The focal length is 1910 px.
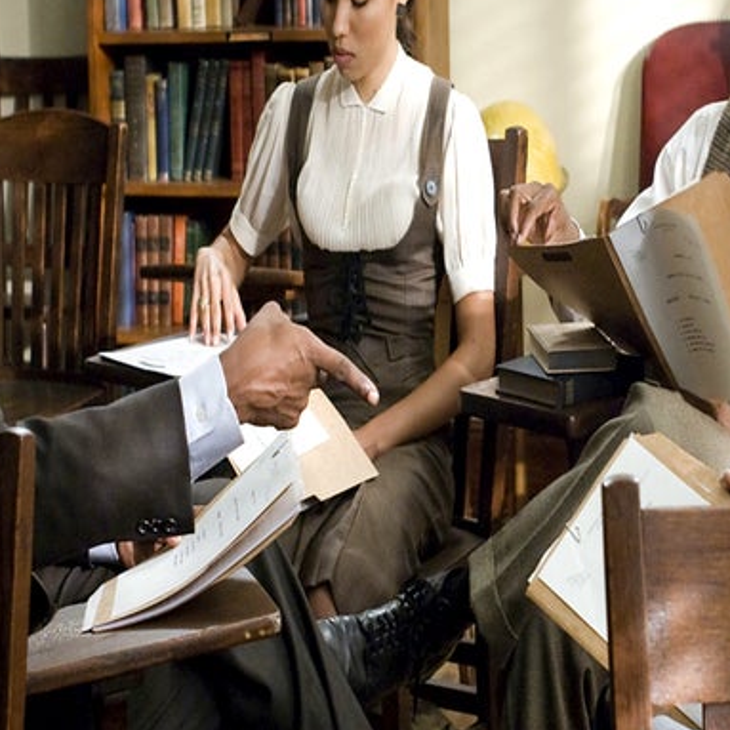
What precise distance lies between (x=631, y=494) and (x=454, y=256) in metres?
1.86

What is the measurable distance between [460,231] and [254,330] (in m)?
0.97

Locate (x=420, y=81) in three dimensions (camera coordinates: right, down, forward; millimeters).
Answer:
(89, -460, 3077)

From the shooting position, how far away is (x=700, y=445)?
2405mm

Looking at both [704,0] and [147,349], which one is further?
[704,0]

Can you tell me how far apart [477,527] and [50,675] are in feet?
4.65

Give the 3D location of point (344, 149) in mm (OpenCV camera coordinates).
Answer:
(-34, -349, 3086)

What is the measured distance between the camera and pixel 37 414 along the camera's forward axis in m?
3.37

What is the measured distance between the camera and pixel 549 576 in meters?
1.77

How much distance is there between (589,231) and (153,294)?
3.72 feet

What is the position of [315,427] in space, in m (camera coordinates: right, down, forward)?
(-0.07, 0.09, 2.61)

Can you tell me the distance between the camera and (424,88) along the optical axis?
3.06 m

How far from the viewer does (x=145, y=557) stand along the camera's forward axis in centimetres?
210

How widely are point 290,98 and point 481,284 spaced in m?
0.50

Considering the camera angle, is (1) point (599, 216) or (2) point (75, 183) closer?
(2) point (75, 183)

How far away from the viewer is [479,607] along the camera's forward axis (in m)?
2.48

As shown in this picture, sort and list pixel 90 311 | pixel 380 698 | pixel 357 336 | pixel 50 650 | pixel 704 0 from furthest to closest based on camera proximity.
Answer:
1. pixel 704 0
2. pixel 90 311
3. pixel 357 336
4. pixel 380 698
5. pixel 50 650

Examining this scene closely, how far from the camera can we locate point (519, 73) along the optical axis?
482cm

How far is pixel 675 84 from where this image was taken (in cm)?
455

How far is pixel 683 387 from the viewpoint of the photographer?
2509 mm

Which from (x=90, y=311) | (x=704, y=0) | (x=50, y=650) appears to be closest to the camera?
(x=50, y=650)

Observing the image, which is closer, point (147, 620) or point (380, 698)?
point (147, 620)

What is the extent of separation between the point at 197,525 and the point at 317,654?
28 cm
